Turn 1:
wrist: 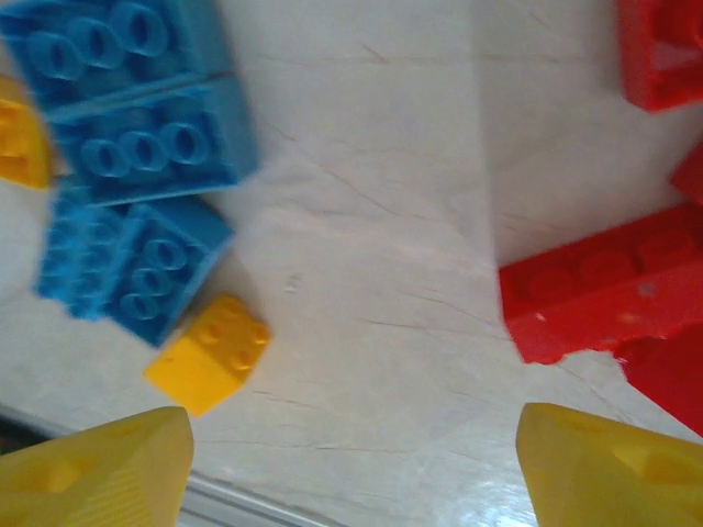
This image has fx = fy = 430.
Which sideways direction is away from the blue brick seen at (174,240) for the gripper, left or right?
right
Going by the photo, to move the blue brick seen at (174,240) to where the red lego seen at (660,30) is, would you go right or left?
right
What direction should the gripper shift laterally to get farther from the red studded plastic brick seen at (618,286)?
left
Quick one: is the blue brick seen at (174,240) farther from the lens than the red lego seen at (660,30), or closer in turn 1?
farther
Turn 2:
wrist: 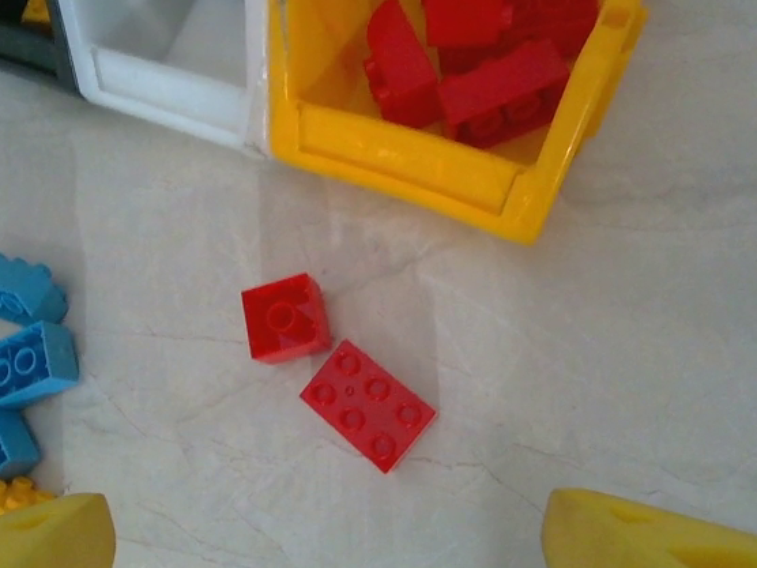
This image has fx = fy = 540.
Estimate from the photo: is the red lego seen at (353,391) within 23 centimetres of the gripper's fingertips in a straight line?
yep
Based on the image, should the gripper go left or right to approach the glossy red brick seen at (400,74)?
right
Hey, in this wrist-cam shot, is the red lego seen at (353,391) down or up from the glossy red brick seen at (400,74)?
down
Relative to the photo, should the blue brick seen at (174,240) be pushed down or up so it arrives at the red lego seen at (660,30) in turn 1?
up
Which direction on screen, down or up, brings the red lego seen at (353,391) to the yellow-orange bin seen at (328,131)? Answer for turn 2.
up
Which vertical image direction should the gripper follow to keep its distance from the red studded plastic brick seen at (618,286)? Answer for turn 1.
down
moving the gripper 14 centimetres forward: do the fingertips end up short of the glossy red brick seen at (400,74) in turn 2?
yep
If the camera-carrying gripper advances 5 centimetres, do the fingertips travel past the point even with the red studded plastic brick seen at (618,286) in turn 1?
yep
